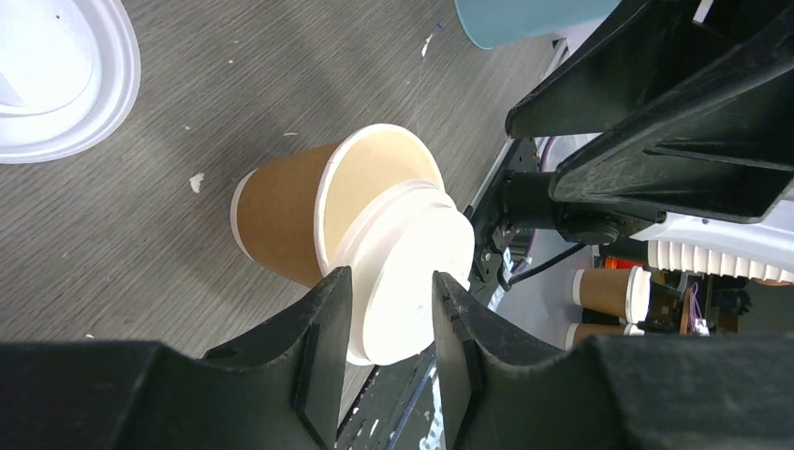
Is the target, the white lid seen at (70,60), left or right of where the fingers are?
left
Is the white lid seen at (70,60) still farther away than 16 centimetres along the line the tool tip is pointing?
no
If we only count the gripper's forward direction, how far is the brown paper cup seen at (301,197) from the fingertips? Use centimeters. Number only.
3.6
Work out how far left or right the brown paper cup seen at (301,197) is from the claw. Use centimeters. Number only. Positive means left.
3.7
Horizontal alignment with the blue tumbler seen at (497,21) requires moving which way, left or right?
right
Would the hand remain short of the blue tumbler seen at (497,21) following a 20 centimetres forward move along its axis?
yes
